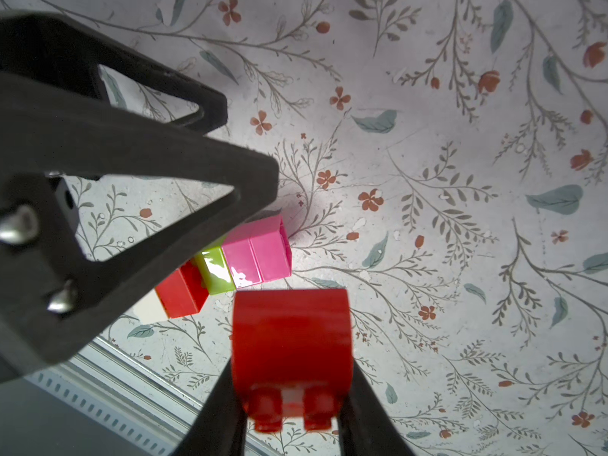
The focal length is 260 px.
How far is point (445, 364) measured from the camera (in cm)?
23.9

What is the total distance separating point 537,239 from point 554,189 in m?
0.035

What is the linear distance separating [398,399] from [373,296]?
11.6 centimetres

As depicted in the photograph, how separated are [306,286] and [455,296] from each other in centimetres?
12.1

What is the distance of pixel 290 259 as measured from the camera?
191mm

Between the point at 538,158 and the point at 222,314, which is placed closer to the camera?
the point at 538,158

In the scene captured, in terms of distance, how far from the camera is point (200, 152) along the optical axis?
0.064 metres

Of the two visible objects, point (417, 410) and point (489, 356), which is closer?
point (489, 356)

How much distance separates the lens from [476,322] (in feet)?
0.724

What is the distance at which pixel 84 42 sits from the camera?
0.102 m

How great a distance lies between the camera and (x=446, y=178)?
0.593ft

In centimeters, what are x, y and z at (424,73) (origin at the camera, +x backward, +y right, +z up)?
(-15.9, 7.4, 8.9)

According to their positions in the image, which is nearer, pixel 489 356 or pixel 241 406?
pixel 241 406

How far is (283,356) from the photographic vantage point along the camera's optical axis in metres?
0.069

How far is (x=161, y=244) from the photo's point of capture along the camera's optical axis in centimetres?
7.1

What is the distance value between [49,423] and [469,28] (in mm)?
573

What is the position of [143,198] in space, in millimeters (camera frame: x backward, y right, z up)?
(-202, -131, 22)
